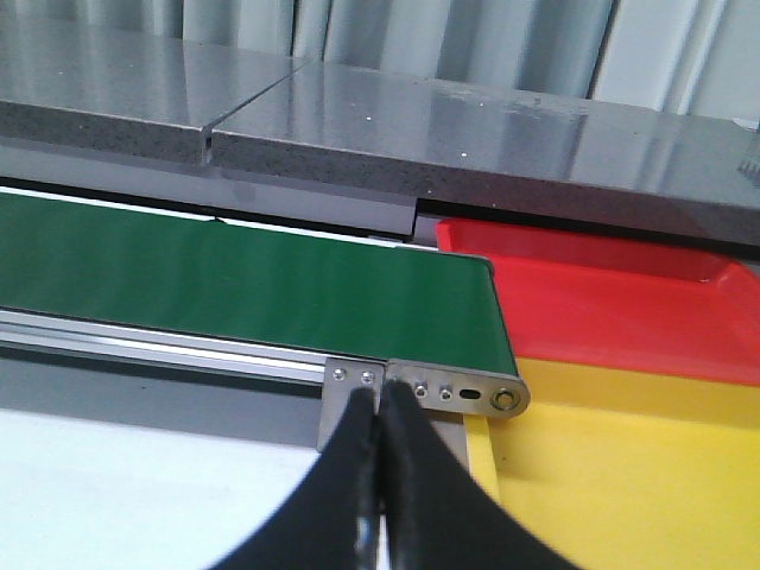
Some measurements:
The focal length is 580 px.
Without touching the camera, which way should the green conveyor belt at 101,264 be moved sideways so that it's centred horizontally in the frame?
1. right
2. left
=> 1
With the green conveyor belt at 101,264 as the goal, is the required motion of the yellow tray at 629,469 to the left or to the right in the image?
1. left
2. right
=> 1
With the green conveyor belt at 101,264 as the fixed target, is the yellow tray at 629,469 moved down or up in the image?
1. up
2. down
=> 1
